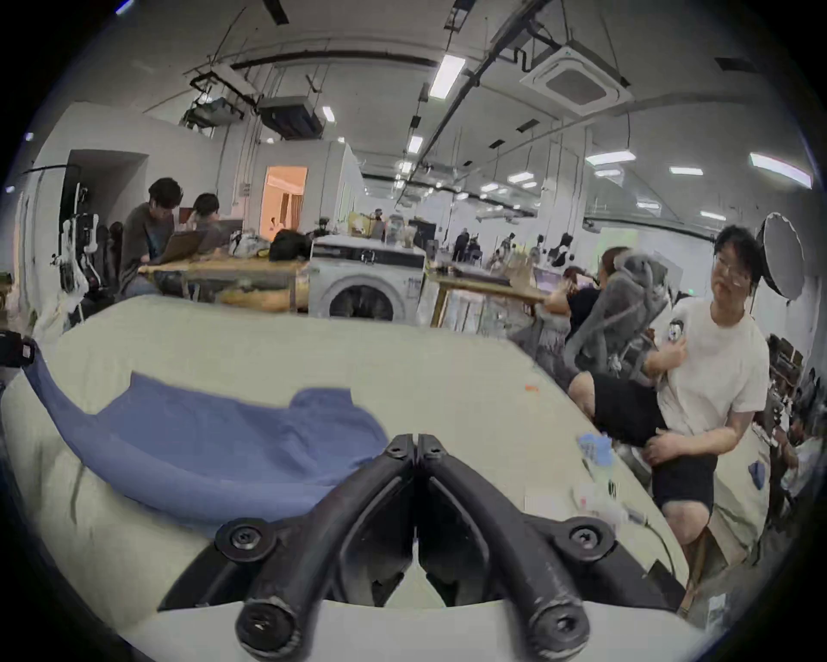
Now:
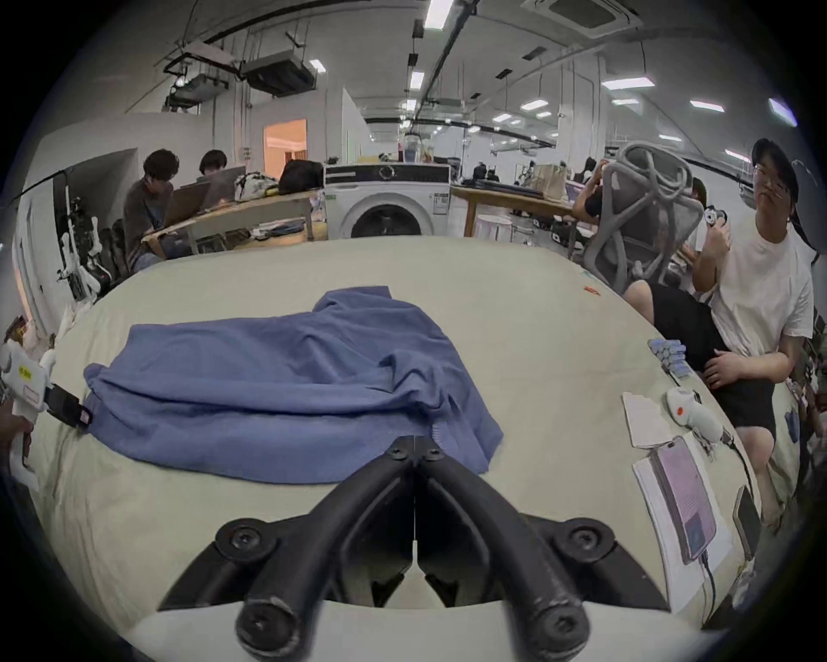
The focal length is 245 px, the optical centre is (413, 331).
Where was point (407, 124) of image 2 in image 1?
[401, 185]
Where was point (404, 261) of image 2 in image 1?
[370, 355]
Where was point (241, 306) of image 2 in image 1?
[230, 382]
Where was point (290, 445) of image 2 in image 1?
[273, 509]
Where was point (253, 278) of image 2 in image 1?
[239, 350]
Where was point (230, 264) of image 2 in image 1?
[219, 325]
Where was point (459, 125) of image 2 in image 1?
[449, 190]
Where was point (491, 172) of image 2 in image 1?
[473, 240]
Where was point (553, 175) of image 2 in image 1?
[521, 265]
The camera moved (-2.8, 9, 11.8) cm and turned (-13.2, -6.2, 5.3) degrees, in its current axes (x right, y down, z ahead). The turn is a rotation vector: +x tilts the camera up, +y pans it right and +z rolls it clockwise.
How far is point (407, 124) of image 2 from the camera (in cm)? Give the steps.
Same point in image 1: (401, 185)
Lens distortion: too large to triangulate
Depth ≈ 556.8 cm
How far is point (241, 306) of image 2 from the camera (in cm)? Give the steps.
Same point in image 1: (230, 382)
Lens distortion: too large to triangulate
Depth ≈ 40.6 cm
